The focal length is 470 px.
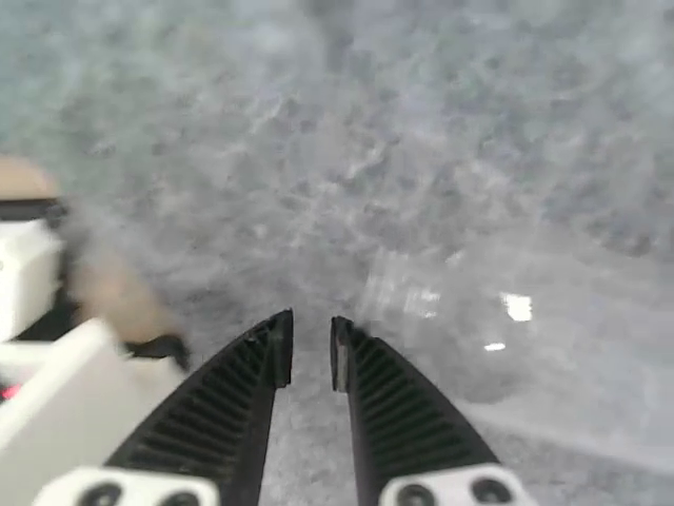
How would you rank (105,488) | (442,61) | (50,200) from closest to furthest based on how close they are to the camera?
(105,488) < (442,61) < (50,200)

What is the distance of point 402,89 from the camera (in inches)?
4.49

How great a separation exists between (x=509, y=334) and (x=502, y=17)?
3.27 inches

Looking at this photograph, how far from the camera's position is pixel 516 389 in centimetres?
14.5

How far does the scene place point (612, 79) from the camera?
0.346ft

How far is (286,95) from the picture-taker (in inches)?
4.72

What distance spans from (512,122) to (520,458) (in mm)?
108

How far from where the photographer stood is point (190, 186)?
136mm

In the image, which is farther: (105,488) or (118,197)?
(118,197)

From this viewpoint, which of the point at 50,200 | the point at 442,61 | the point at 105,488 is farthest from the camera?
the point at 50,200

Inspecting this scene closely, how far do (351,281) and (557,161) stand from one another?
0.206 feet

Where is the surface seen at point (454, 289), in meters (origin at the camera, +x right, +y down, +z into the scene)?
(0.030, 0.010, 0.134)

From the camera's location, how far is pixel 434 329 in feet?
0.46

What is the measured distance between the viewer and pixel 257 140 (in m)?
0.13

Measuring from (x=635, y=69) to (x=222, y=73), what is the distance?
0.10m

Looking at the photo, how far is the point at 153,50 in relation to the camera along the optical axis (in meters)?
0.12

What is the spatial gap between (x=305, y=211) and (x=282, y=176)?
0.037ft

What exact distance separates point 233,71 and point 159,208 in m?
0.05

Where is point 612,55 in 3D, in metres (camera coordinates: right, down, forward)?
(0.058, -0.043, 0.103)

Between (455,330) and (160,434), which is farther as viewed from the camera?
(455,330)

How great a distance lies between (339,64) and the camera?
4.51 inches

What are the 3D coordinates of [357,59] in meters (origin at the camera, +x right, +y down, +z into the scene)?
(0.002, -0.046, 0.113)
